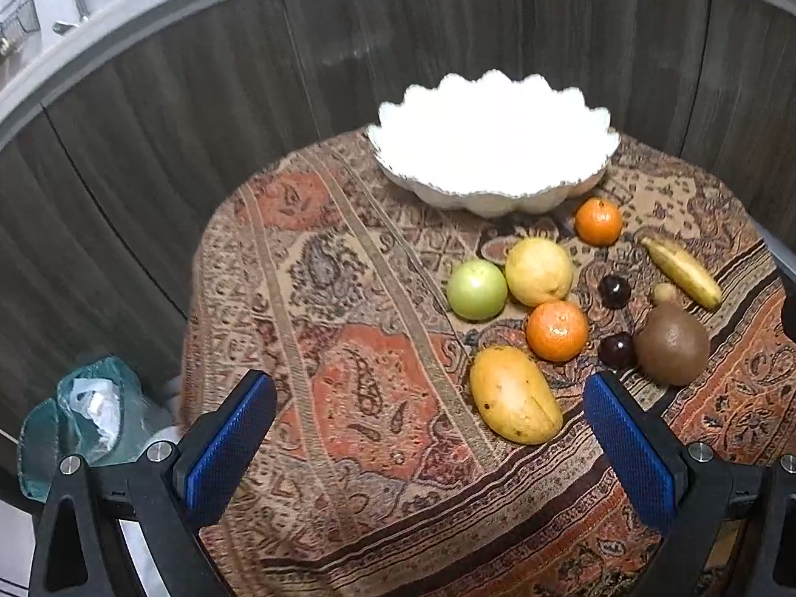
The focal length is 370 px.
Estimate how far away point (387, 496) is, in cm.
20.9
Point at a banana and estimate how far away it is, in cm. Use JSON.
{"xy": [680, 272], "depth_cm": 28.4}
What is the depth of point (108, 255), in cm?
47.4
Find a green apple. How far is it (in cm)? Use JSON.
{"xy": [476, 289], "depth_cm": 28.0}
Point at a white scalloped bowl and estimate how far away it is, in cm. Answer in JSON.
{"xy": [495, 146], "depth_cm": 46.4}
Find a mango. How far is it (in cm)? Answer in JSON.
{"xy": [512, 394], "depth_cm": 22.2}
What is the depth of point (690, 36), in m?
0.347
